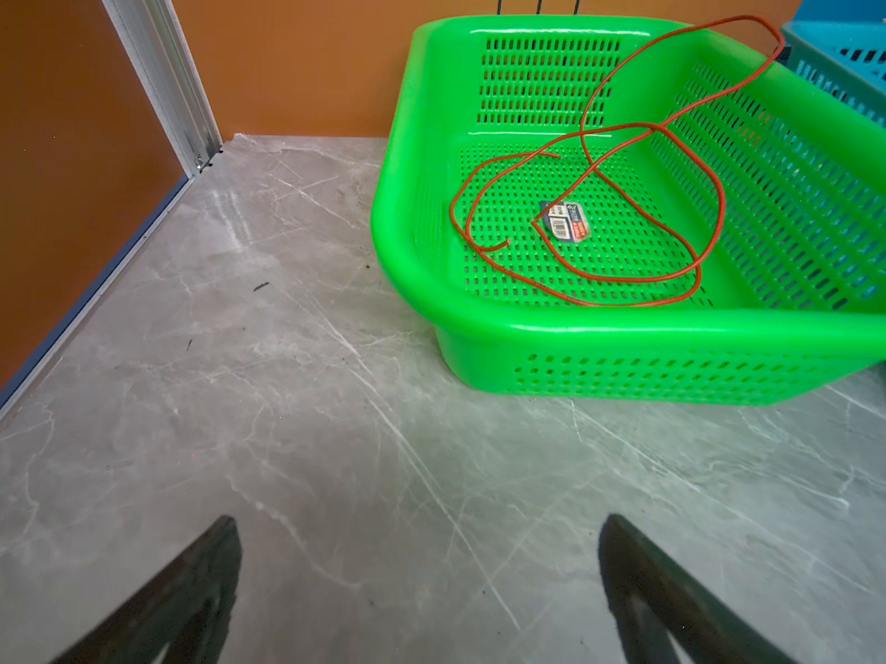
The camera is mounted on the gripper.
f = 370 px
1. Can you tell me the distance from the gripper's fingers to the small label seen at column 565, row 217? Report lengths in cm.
28.3 cm
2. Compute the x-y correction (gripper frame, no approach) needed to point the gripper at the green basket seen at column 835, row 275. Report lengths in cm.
Right: 21.8 cm, up: 2.2 cm
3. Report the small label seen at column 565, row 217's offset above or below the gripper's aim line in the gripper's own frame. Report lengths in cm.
Up: 2.3 cm
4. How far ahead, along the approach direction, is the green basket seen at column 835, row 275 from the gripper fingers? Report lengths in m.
0.125 m
